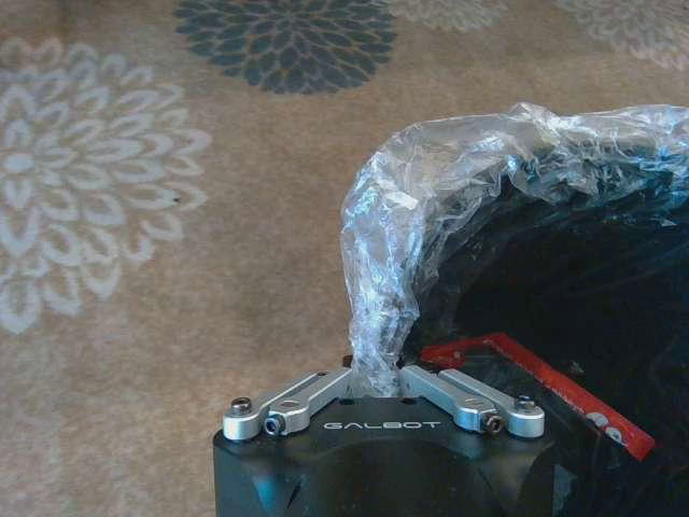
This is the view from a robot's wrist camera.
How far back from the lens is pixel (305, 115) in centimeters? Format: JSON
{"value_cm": 63.9}
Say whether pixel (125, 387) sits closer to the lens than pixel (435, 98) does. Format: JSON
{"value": true}
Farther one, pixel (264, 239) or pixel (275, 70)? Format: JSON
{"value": "pixel (275, 70)"}
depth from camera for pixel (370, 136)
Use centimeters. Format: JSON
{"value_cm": 64.3}
